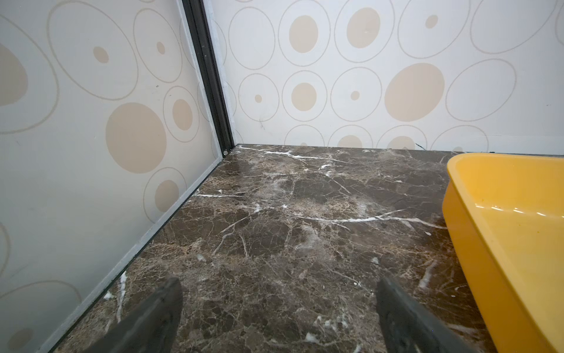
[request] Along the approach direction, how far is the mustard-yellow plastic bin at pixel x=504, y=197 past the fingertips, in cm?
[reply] 14.5cm
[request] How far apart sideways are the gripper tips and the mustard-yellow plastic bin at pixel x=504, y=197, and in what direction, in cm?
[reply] right by 28.4cm
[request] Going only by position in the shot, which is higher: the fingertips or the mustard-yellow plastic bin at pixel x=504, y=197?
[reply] the mustard-yellow plastic bin at pixel x=504, y=197
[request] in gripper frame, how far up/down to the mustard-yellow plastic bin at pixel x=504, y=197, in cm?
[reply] down by 4.5cm
